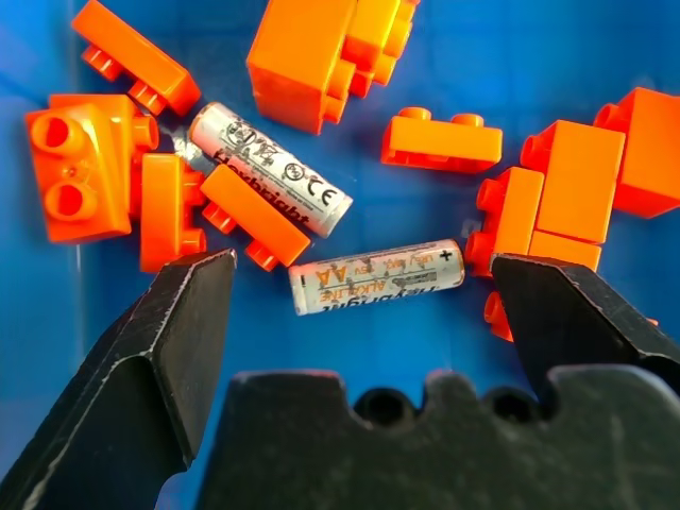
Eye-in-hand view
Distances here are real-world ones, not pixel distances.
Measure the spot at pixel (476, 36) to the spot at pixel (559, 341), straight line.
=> 0.098 meters
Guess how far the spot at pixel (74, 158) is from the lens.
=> 0.093 meters
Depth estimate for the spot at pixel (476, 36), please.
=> 0.128 meters
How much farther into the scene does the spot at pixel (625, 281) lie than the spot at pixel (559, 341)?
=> 0.047 meters
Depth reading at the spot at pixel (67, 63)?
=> 0.114 meters
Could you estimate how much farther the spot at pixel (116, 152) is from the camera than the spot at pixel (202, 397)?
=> 0.027 meters
